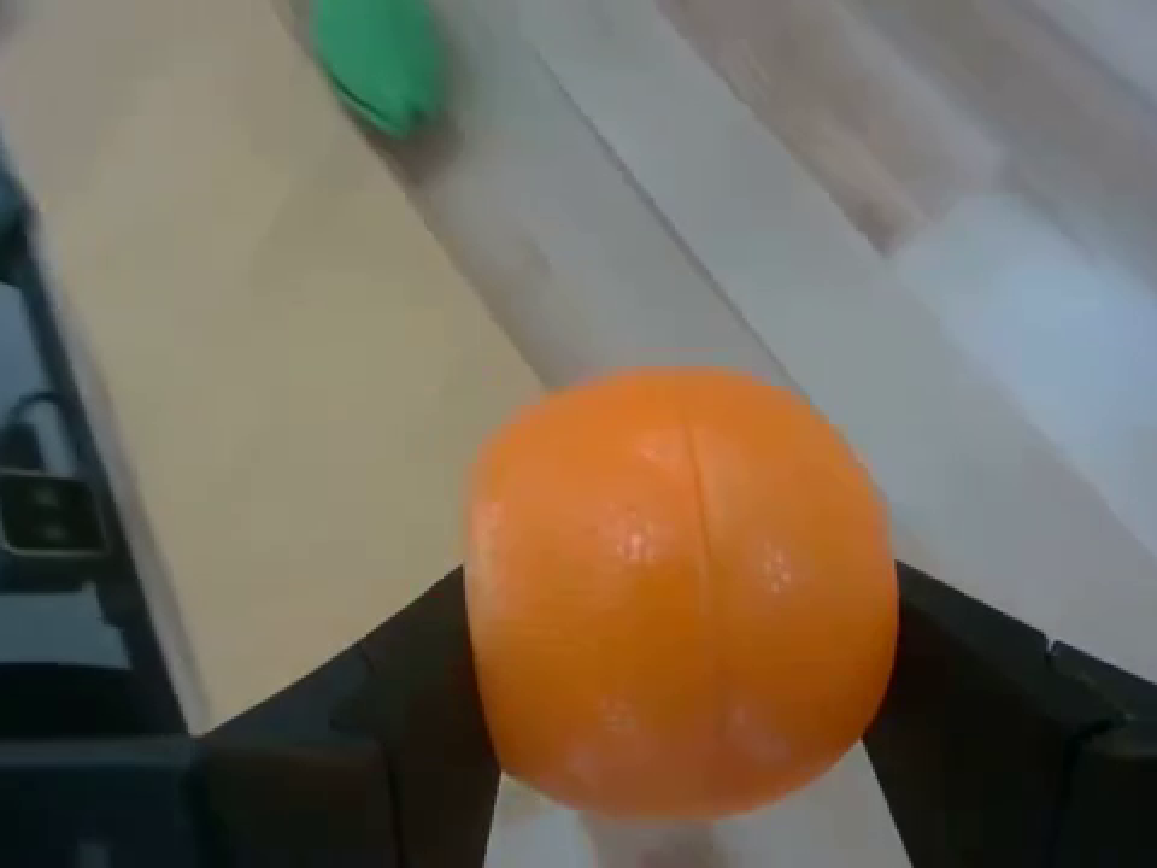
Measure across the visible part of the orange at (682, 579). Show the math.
Physical size ~ 4.7 cm
Endpoints: (682, 367), (682, 818)
Apparent size = 818 - 367 = 451 px
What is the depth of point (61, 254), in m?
0.397
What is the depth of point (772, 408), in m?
0.084
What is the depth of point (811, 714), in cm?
7.4
